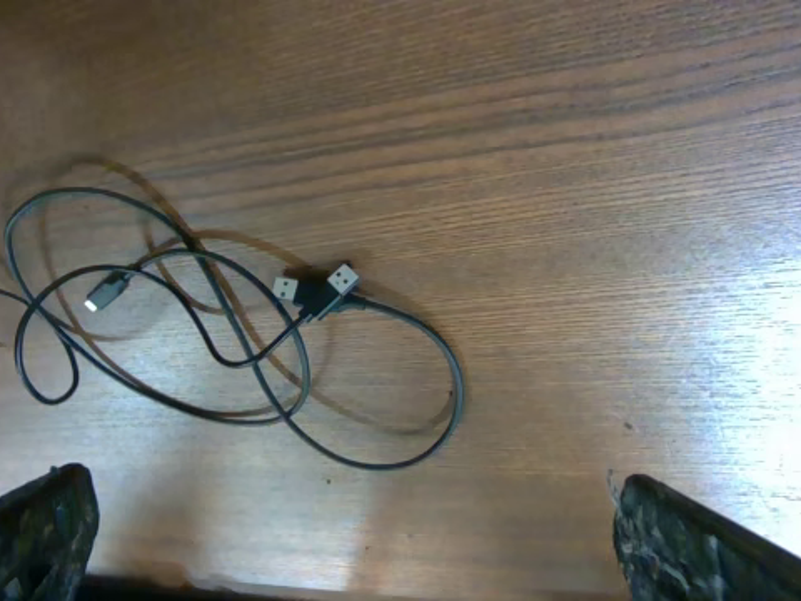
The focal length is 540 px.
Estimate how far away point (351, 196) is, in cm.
25.7
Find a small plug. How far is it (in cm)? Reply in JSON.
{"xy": [110, 286], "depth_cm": 32.0}
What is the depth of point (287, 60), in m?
0.24
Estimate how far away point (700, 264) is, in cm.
22.8
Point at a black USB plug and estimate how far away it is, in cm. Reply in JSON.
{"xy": [316, 294], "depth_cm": 27.9}
